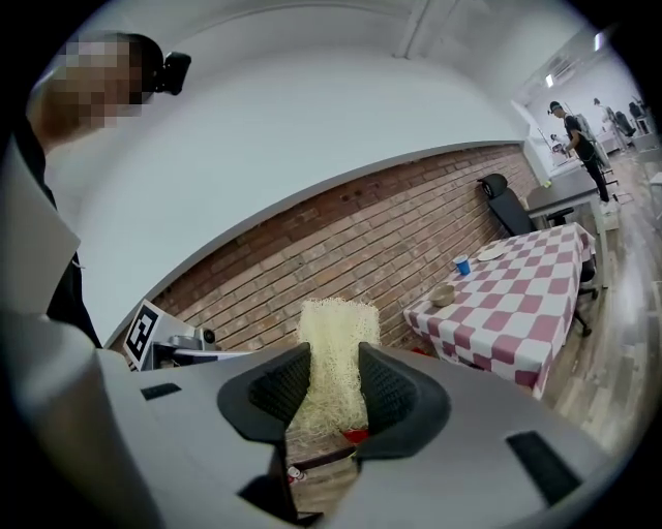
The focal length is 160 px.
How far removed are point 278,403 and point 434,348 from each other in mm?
816

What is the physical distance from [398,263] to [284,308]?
0.59 metres

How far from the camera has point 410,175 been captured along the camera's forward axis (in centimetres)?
81.0

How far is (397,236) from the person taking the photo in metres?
0.77

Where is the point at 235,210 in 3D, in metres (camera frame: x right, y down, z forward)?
(-0.401, -0.229, 0.551)

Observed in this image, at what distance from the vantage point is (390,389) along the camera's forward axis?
69 mm

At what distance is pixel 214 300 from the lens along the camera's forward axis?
0.65 metres

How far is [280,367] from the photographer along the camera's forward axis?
72 mm

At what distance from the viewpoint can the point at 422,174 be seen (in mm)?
822

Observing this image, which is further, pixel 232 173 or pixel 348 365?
pixel 232 173

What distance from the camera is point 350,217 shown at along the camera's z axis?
0.75m

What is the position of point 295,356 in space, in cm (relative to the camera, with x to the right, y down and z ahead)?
(-2.4, 5.6, 8.7)

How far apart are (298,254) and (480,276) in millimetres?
851

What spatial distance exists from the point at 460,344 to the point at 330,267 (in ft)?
1.91

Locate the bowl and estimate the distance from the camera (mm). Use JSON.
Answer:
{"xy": [444, 297], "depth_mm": 537}

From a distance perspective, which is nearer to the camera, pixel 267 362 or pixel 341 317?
pixel 267 362

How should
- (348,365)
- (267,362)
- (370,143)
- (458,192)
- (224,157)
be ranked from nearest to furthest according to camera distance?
(267,362) → (348,365) → (224,157) → (370,143) → (458,192)

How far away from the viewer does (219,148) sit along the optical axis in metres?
0.52
